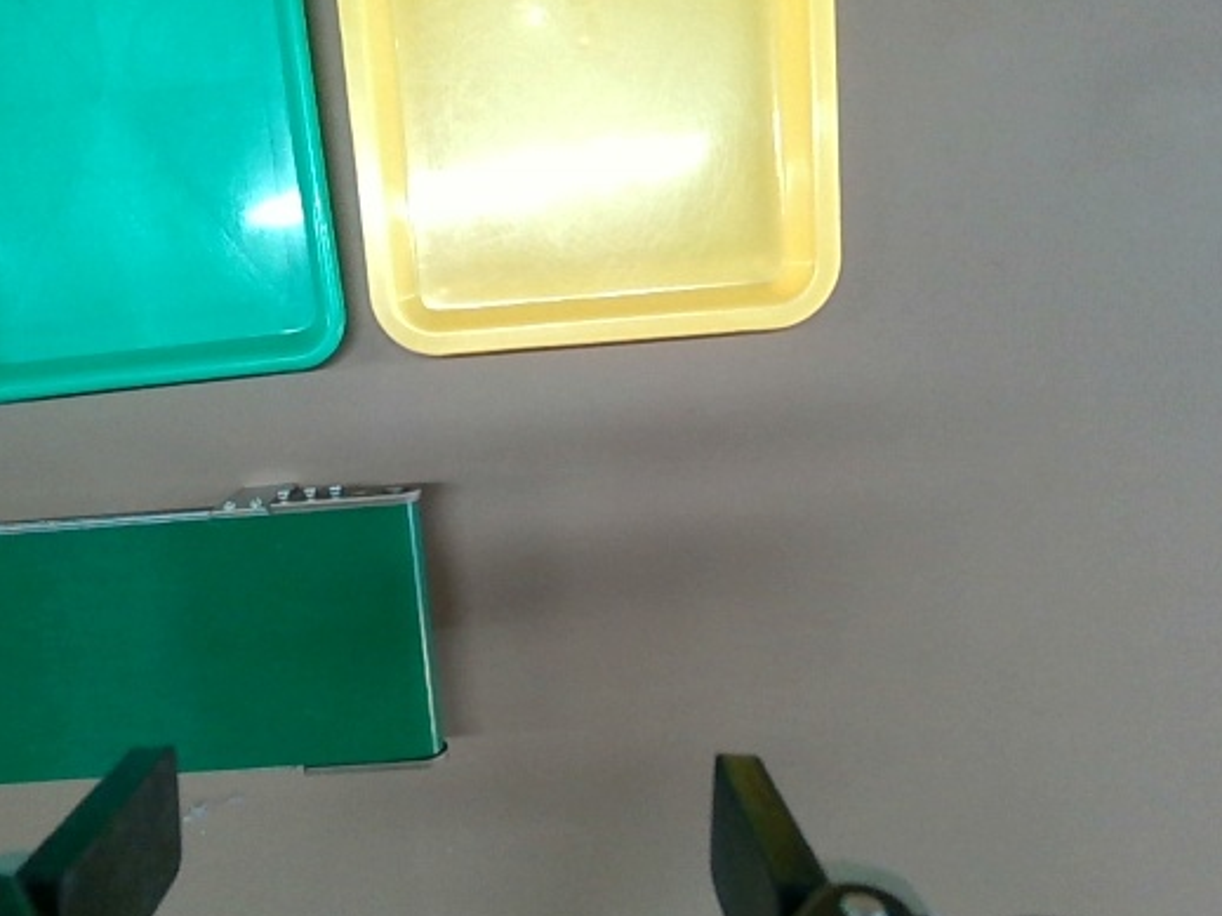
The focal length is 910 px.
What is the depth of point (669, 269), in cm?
53.5
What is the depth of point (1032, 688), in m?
0.576
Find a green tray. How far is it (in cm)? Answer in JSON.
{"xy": [81, 41], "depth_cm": 52.3}
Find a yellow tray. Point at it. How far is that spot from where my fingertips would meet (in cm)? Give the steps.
Where the fingertips would meet: pixel (454, 776), depth: about 16.4 cm
Yellow tray: pixel (594, 88), depth: about 51.9 cm
Forward = object depth - fingertip depth = 51.9 - 16.4 = 35.5 cm
Right of the fingertips: about 5.6 cm
Down from the fingertips: about -26.3 cm
Distance = sqrt(forward^2 + right^2 + down^2) = sqrt(35.5^2 + 5.6^2 + (-26.3)^2) = 44.5 cm
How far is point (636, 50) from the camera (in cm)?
51.4
